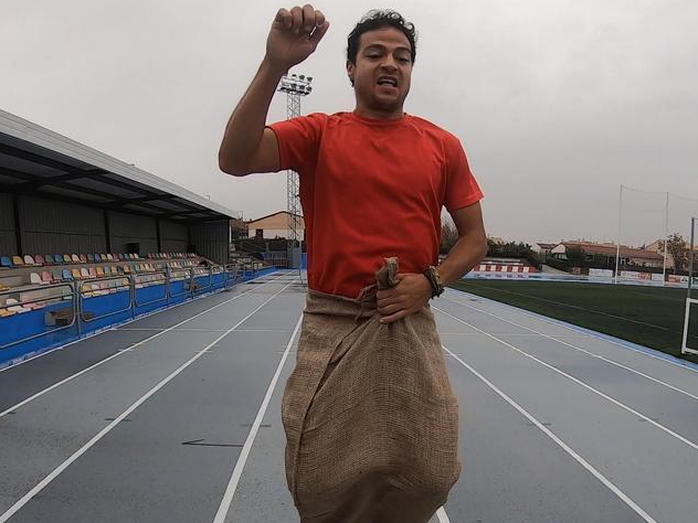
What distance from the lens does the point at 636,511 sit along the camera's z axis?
243 centimetres

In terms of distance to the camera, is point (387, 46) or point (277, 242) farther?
point (277, 242)

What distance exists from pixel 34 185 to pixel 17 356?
8133mm

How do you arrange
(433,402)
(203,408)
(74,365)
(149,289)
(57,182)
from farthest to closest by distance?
(57,182)
(149,289)
(74,365)
(203,408)
(433,402)

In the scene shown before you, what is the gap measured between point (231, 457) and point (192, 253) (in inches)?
918

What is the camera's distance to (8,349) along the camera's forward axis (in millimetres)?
5109

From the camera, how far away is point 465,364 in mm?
5533

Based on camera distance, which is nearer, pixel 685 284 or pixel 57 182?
pixel 57 182

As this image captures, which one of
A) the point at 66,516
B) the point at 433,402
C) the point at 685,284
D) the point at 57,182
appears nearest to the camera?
the point at 433,402

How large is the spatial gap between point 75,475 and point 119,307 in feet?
19.6

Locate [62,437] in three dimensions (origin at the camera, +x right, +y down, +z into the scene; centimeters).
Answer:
(-202, 124, 305)

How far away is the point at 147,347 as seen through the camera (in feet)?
19.3

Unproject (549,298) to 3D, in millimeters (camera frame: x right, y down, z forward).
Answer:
(7251, 1336, 15847)

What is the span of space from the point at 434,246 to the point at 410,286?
17cm

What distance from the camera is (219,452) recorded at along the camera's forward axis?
2.89 m

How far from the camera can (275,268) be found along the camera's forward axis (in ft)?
89.9

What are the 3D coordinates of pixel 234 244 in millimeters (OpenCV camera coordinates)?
(-9856, -1481, 37508)

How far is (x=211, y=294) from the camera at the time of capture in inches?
506

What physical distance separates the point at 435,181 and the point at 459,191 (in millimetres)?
100

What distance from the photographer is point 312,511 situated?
0.88 m

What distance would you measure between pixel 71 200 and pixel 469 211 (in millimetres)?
16632

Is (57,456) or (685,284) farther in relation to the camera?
(685,284)

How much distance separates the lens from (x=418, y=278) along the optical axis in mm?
883
